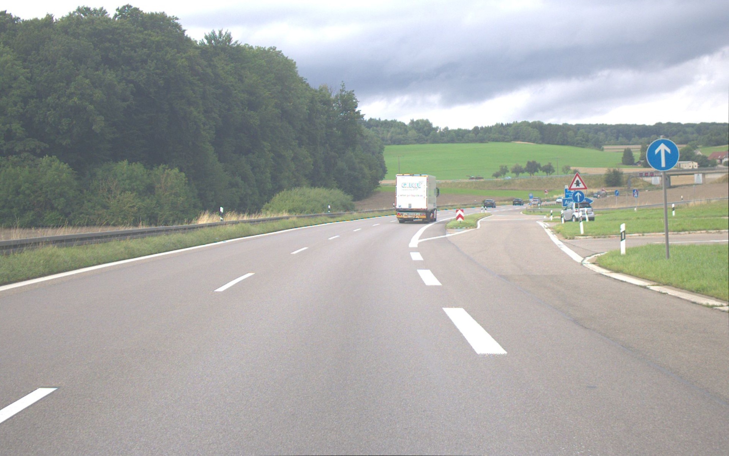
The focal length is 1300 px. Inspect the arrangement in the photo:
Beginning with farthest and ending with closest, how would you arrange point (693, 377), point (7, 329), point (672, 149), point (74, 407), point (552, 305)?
point (672, 149), point (552, 305), point (7, 329), point (693, 377), point (74, 407)

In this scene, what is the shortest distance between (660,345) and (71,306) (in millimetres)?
8590

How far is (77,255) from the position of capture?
29.2 metres

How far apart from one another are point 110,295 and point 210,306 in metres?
2.93

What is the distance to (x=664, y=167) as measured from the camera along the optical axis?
97.1 feet

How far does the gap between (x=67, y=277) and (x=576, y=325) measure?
12.8 meters

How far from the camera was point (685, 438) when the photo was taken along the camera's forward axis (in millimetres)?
8503

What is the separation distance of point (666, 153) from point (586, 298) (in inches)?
376

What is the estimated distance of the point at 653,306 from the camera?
19.2 metres

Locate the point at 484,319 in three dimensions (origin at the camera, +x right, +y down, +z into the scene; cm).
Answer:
(162, 127, 1722)

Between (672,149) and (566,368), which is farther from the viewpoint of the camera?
(672,149)

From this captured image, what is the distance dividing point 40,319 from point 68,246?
12493 mm

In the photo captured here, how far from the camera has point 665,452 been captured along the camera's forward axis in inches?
316

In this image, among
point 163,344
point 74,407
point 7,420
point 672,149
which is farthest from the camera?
point 672,149

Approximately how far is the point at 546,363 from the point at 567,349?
51.9 inches

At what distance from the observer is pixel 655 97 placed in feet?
96.3

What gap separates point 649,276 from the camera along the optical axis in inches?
1069

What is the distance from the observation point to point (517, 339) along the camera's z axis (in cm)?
1482

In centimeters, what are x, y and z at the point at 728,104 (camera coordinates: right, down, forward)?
(834, -268, 2963)

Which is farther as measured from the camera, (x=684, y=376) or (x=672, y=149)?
(x=672, y=149)

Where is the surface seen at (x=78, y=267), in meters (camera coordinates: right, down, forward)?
(-6.33, 0.97, 28.99)

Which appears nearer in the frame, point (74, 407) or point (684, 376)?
point (74, 407)

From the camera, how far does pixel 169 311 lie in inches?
710
